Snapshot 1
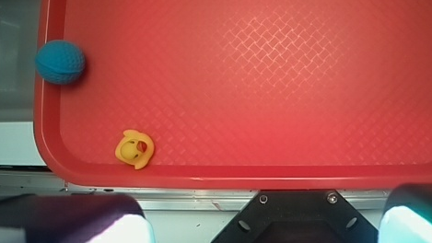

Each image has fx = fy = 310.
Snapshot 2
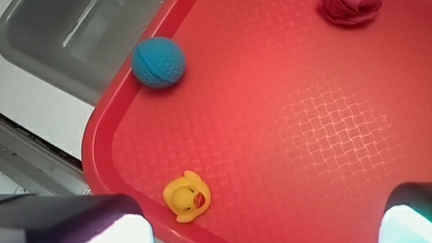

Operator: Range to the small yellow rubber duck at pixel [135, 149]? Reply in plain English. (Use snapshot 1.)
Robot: Depth: 26.3 cm.
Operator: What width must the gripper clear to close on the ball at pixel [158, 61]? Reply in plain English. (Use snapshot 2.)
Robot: Maybe 4.1 cm.
